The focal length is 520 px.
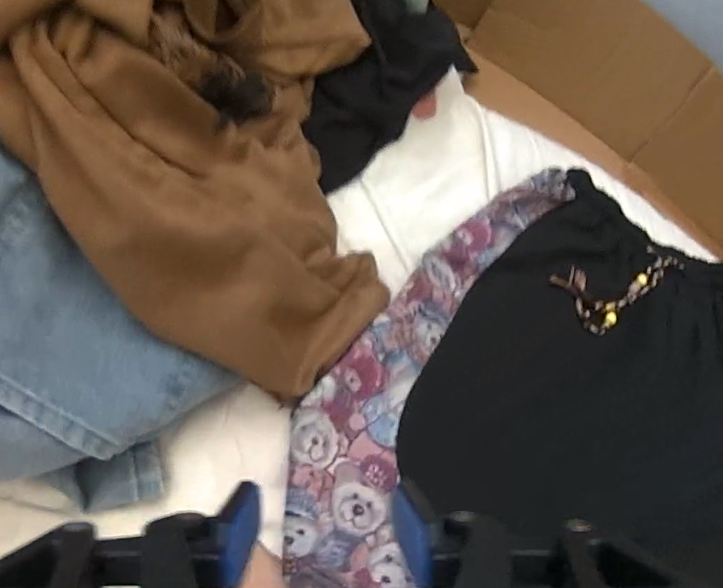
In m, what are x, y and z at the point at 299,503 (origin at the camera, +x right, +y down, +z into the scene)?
(-0.037, 0.128, 0.293)

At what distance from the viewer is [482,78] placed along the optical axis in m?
0.648

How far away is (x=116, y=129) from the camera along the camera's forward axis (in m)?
0.249

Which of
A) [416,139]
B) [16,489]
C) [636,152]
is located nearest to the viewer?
[16,489]

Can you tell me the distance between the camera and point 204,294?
26.9cm

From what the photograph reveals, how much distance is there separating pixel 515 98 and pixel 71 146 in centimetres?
58.8

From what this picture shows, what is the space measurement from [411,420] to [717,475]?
0.379 metres

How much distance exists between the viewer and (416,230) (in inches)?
17.05

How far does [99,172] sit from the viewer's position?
0.231 meters

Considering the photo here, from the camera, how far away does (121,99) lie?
0.249 m

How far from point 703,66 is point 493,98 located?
1.004 ft

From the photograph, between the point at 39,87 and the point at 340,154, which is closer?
the point at 39,87

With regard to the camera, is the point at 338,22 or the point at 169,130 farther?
the point at 338,22

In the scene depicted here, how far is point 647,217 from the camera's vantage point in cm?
59.5

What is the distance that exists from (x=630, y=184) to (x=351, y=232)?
472mm

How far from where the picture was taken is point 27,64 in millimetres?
211

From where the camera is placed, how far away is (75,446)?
0.699ft

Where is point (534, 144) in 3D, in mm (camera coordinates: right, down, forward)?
(205, -182, 570)

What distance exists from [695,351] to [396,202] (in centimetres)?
36.7

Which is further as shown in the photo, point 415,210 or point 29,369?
point 415,210

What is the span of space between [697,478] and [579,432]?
179mm

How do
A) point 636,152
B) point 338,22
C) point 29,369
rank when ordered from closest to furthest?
point 29,369
point 338,22
point 636,152

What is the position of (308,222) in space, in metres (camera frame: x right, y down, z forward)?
(-0.034, -0.047, 0.333)
